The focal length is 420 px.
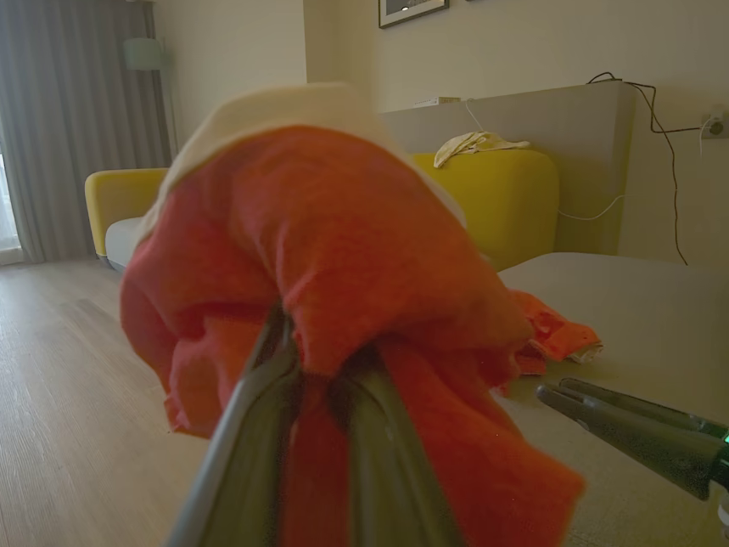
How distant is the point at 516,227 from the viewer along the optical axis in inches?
53.97

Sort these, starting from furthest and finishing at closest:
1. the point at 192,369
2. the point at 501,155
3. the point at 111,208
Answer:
the point at 111,208 → the point at 501,155 → the point at 192,369

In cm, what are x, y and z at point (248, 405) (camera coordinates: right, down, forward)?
(-2.0, 2.3, 7.2)

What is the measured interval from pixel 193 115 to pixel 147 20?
0.927m

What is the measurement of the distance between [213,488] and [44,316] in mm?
2243

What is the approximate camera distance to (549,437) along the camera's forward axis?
45.9 cm

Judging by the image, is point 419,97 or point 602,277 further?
point 419,97

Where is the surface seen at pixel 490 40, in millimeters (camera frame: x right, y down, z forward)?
(565, -1046, 1858)

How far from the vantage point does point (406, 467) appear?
63 millimetres

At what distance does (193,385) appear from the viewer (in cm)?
11.6

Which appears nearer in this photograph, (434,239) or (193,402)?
(434,239)

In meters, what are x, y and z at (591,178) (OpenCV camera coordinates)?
(0.765, -0.322, 1.456)

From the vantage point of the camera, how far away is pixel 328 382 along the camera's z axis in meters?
0.086

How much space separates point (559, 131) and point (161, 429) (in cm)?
154.4

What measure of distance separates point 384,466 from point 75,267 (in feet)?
10.529

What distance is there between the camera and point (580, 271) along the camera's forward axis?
1.047 metres

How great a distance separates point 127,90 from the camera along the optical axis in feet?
10.294

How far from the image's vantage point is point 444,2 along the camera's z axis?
195.0cm

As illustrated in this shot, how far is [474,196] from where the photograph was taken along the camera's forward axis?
4.595 feet

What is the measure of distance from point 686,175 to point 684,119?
0.194m

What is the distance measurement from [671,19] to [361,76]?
4.679 feet

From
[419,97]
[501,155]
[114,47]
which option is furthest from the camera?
[114,47]

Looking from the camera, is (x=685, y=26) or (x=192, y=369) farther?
(x=685, y=26)
